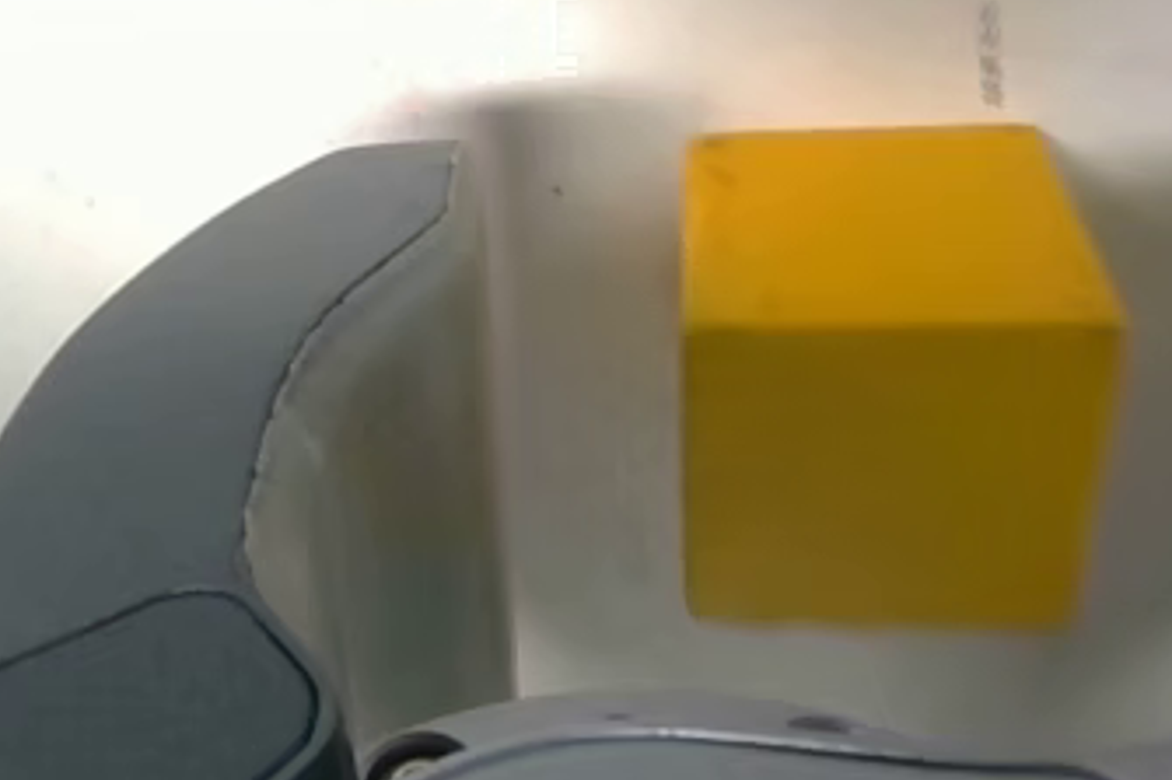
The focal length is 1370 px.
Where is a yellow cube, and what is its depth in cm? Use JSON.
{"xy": [900, 330], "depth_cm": 12.4}
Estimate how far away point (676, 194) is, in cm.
16.5
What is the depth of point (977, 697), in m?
0.20
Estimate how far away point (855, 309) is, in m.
0.13
